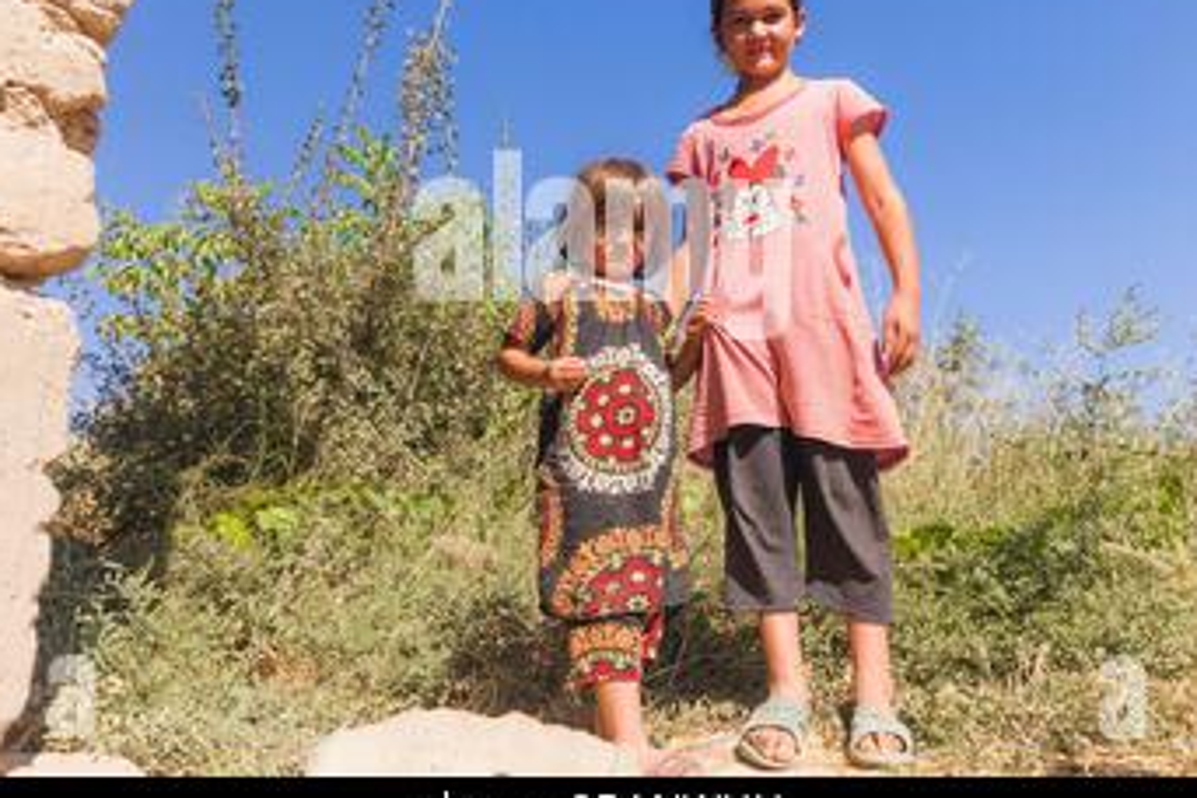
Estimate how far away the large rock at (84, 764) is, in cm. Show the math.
Edge pixels: (4, 771), (144, 771)
Physical span ≈ 27.8 cm
Span in pixels = 144 - 4 = 140 px
Focal length ≈ 1220 px
Depth = focal length · physical span / span in pixels = 1220 · 27.8 / 140 = 242.3 cm
